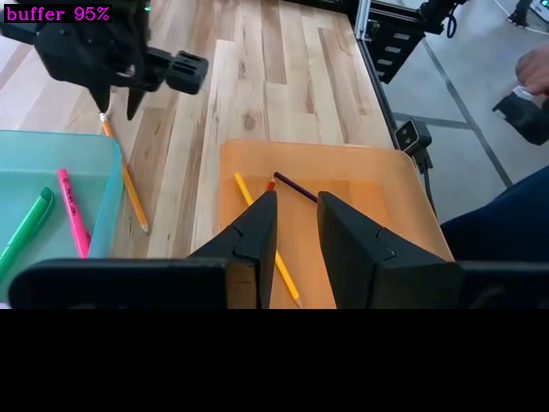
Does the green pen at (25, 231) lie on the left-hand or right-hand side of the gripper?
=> left
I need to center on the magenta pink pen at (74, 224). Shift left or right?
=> Hmm, left.
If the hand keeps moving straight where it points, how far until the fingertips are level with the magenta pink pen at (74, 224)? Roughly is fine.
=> Something like 14 centimetres.
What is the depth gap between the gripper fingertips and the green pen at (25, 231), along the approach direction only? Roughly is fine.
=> Roughly 13 centimetres ahead of the tips.
